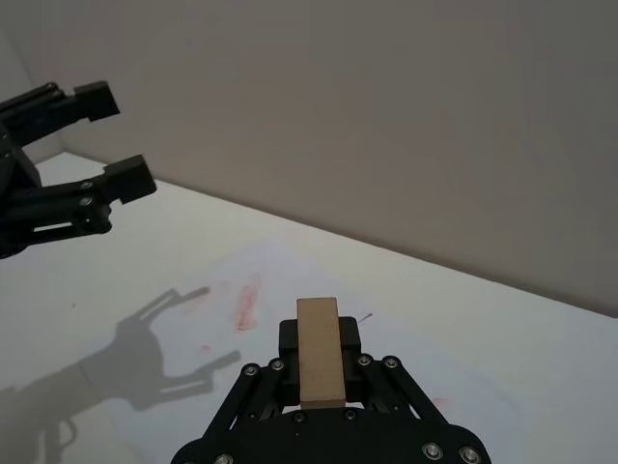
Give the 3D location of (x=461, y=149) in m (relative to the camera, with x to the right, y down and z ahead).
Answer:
(0.120, -0.066, 0.301)

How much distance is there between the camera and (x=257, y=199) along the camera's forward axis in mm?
463

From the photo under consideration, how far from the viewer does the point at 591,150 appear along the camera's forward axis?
25.6cm

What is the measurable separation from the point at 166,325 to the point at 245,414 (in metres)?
0.254

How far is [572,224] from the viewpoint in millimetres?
291

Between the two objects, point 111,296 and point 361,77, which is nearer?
point 361,77

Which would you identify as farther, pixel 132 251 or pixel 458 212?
pixel 132 251

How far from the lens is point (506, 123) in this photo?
27.3 centimetres

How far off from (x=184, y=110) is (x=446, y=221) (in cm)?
31.4

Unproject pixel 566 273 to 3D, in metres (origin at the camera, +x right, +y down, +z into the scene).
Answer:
(0.215, 0.035, 0.316)

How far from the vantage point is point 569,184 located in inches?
10.84

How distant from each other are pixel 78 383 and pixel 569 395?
38.2cm

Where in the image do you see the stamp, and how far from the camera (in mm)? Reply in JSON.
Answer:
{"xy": [319, 349], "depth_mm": 146}

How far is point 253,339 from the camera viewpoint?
32.7 cm

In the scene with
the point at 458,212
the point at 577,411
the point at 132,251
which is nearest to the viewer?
the point at 577,411

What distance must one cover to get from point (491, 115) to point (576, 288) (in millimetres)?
169

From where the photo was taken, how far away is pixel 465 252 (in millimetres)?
356

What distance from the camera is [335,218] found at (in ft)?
1.366
